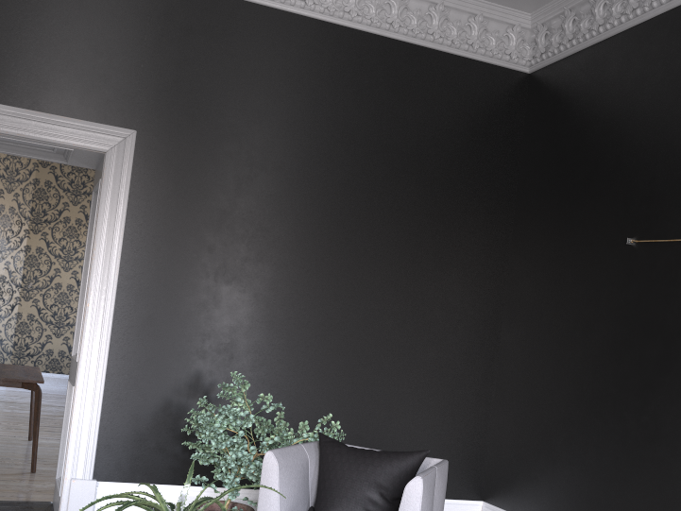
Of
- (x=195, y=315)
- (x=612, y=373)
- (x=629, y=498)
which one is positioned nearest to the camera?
(x=629, y=498)

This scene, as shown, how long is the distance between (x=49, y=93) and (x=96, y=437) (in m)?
2.13

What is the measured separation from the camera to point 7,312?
13.3m

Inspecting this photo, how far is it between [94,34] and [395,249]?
2418mm

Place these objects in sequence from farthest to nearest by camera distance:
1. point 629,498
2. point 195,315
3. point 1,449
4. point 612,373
point 1,449, point 195,315, point 612,373, point 629,498

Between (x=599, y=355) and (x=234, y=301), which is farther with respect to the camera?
(x=234, y=301)

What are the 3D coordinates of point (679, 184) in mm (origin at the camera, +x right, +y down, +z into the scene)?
(1892, -392, 4751)

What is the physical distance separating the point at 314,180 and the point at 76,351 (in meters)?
2.00

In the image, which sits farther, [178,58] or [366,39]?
[366,39]

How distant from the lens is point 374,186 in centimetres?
589

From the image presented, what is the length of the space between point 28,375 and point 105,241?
2684mm

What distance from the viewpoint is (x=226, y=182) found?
551 centimetres

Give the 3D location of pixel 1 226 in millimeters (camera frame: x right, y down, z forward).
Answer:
(-5346, -460, 13150)

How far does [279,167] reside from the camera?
5646mm

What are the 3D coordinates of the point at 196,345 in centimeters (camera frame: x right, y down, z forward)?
(-93, 58, 537)

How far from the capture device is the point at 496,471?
5969 millimetres

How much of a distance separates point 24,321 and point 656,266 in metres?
11.1

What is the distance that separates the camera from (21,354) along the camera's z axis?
13391mm

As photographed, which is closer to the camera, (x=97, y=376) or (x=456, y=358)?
(x=97, y=376)

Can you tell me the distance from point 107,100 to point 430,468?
9.91 ft

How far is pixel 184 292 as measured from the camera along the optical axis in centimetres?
536

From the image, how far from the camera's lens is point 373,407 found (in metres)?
5.79

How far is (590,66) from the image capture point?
5702 mm
